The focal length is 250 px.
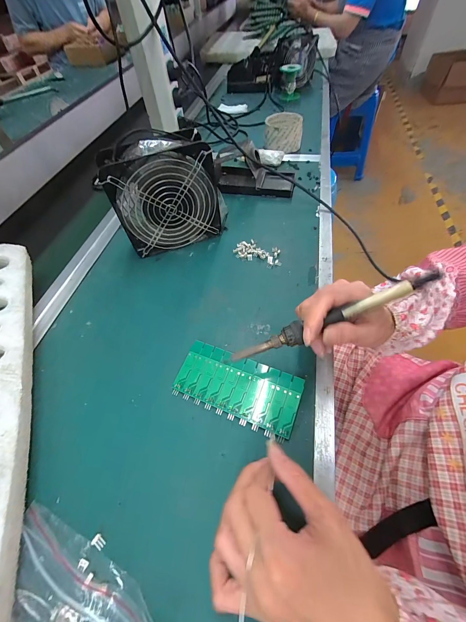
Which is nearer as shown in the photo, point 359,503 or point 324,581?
point 324,581

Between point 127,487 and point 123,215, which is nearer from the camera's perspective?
point 127,487

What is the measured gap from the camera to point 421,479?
0.312 m

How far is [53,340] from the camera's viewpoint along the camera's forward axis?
0.350 m

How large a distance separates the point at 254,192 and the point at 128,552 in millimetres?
543

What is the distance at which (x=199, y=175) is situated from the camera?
0.355m

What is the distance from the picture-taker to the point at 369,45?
4.520 ft

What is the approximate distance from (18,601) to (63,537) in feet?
0.136

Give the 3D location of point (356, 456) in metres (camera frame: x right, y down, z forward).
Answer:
(0.177, 0.210, 0.366)

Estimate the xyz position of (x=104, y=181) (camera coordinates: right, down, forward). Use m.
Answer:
(-0.161, -0.162, 0.319)

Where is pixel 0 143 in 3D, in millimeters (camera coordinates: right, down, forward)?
(-649, -466, 707)

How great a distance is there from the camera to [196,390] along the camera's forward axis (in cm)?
28.9

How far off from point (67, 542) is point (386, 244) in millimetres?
2239

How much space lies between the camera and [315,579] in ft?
0.480

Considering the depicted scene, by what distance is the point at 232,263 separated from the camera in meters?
0.410

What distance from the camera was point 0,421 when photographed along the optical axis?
0.827 ft

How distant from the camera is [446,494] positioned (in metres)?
0.268

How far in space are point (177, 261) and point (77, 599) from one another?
379 millimetres

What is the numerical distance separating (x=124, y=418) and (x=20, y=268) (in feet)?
0.837

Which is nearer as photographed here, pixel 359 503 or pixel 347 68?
pixel 359 503

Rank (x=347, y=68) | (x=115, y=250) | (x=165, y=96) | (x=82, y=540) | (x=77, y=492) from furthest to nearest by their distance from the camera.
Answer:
1. (x=347, y=68)
2. (x=165, y=96)
3. (x=115, y=250)
4. (x=77, y=492)
5. (x=82, y=540)

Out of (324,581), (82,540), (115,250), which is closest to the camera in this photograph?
(324,581)

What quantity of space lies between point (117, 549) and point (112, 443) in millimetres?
94
